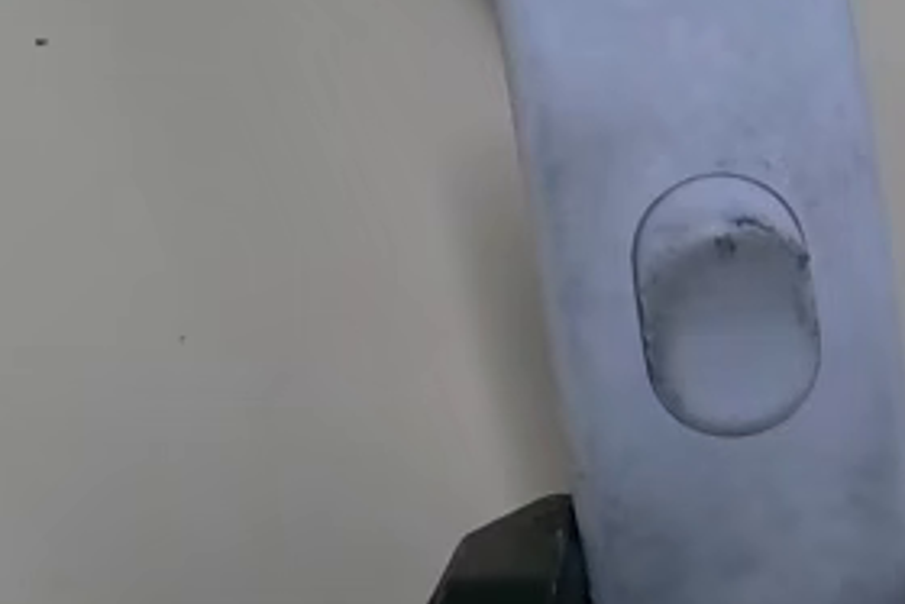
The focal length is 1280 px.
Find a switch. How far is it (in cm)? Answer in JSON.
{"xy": [702, 302], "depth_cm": 8.3}
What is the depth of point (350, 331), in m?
0.126
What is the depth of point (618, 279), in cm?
8.3
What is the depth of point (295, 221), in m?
0.128
